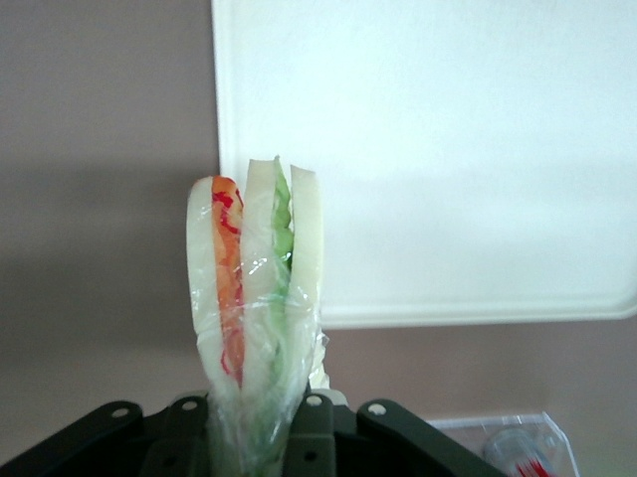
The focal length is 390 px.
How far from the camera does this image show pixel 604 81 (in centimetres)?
29.0

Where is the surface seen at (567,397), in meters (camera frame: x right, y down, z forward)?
(0.252, 0.158, 0.392)

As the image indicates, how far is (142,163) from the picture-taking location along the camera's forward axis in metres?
0.278

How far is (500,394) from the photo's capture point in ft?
1.253

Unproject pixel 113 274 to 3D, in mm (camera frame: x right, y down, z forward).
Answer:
(-163, 25, 303)

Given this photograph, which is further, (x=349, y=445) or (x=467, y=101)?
(x=467, y=101)

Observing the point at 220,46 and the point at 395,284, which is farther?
the point at 395,284

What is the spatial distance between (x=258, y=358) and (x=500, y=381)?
1.082ft

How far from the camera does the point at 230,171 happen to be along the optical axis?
0.283m

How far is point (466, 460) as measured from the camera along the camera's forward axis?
9.1cm

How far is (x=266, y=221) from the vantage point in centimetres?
16.6

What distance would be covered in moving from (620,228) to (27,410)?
0.538m

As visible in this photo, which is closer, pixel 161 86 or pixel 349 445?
pixel 349 445

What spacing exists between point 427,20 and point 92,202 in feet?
0.893

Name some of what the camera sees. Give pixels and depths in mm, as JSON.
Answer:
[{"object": "tray", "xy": [448, 149], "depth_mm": 295}, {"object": "sandwich", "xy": [254, 298], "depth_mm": 143}]

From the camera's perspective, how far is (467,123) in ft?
0.950

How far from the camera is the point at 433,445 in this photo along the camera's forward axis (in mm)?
96

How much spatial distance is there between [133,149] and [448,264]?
261mm
